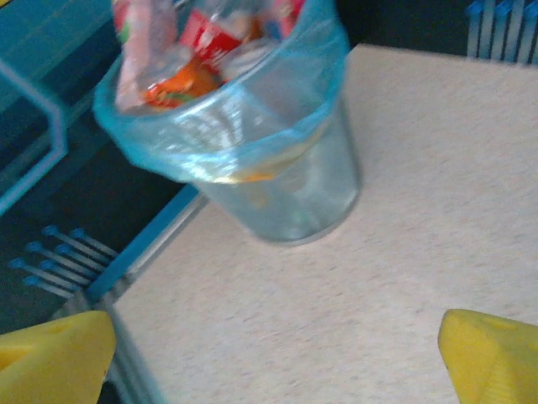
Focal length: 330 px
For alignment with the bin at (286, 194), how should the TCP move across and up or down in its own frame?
right 1.6 centimeters, then down 8.9 centimeters
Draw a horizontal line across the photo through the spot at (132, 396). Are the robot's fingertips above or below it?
above
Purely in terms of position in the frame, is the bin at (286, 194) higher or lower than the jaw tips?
higher
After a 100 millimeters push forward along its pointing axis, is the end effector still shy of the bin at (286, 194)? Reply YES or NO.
YES
